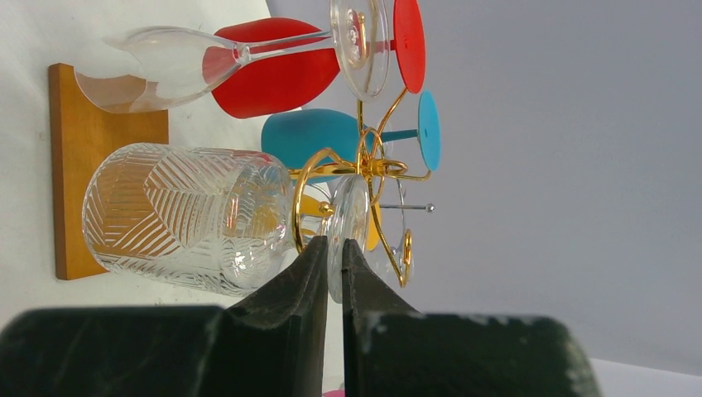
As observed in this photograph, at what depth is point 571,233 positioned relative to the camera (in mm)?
734

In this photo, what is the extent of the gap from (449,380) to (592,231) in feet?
2.759

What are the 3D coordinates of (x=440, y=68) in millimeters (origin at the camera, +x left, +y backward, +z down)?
(-161, -626, -236)

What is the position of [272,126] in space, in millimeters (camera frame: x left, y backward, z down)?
(79, -374, -79)

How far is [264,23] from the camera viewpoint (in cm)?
29.1

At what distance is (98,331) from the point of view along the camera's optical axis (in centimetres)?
3.2

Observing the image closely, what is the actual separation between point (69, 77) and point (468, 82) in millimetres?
564

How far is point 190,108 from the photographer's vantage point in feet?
1.657

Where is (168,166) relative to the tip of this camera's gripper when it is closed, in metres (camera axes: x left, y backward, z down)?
(0.077, -0.013, -0.033)

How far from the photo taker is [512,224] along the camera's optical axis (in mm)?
772

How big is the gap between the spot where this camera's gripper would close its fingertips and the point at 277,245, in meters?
0.026

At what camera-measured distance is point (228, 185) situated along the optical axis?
15.2cm

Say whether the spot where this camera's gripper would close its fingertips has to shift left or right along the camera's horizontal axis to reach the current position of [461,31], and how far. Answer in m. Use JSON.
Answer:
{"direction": "right", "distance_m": 0.188}

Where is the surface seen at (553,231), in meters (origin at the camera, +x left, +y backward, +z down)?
(-0.429, -0.747, 0.059)

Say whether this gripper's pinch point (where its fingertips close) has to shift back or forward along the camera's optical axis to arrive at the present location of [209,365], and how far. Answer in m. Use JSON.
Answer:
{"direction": "back", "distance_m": 0.117}

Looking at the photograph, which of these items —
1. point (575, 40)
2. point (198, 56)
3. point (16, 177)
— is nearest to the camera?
point (198, 56)

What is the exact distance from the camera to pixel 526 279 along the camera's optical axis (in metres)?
0.855

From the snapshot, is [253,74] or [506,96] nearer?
[253,74]

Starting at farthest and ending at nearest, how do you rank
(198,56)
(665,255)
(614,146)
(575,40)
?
(665,255), (614,146), (575,40), (198,56)

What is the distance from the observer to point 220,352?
35 mm

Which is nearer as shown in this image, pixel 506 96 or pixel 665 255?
pixel 506 96

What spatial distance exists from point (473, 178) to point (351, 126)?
1.483 feet

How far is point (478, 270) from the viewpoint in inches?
35.03

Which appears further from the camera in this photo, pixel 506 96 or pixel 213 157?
pixel 506 96

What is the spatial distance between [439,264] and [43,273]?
796mm

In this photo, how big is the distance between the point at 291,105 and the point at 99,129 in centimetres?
22.2

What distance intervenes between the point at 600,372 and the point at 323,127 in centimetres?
100.4
